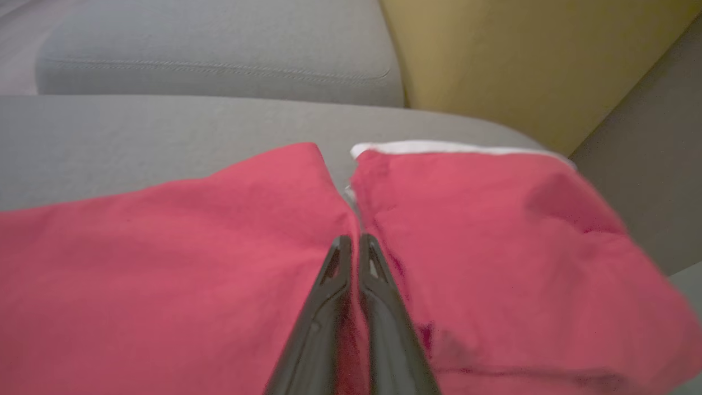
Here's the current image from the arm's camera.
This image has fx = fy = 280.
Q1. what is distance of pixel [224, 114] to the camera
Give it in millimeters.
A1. 252 millimeters.

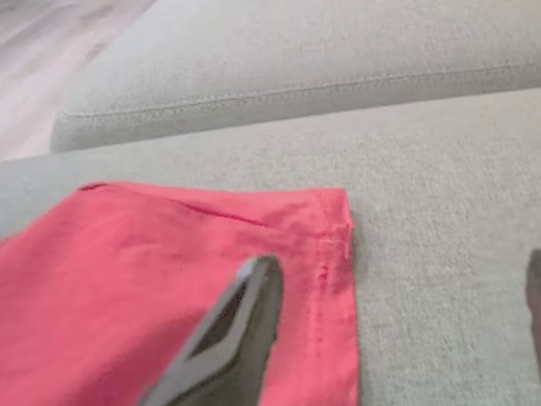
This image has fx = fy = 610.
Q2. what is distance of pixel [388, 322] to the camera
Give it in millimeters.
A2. 206 millimeters.

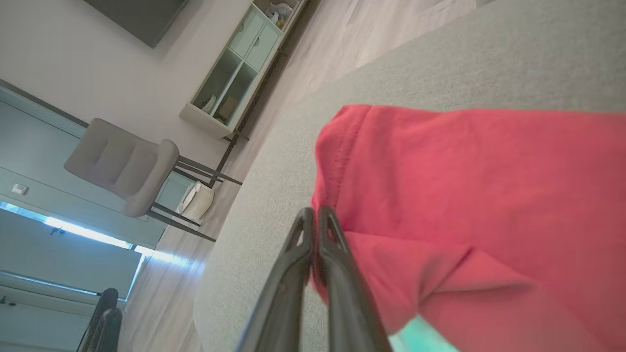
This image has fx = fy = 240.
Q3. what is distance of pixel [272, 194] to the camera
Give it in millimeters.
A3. 341 millimeters.

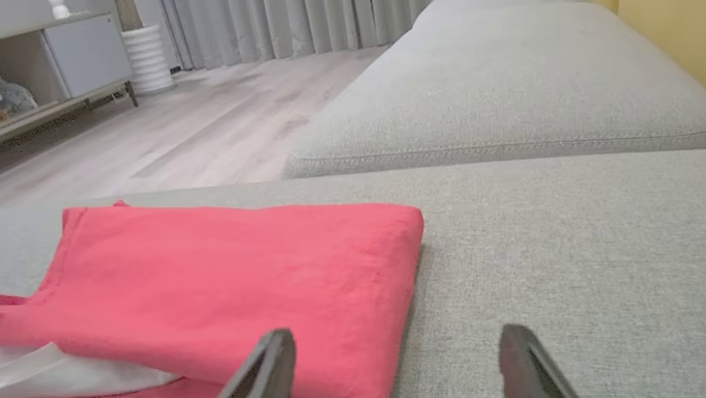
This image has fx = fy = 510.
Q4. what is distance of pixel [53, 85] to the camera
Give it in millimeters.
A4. 2651 millimeters.

